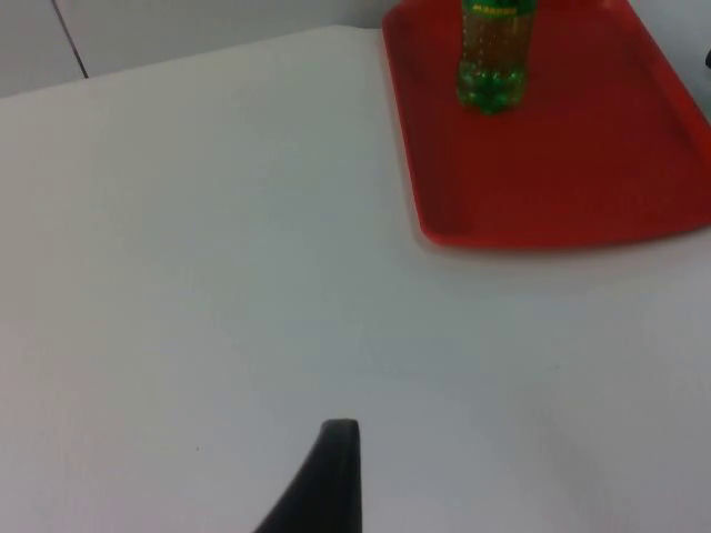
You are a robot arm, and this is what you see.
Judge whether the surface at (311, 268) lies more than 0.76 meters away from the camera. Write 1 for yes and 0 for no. 0
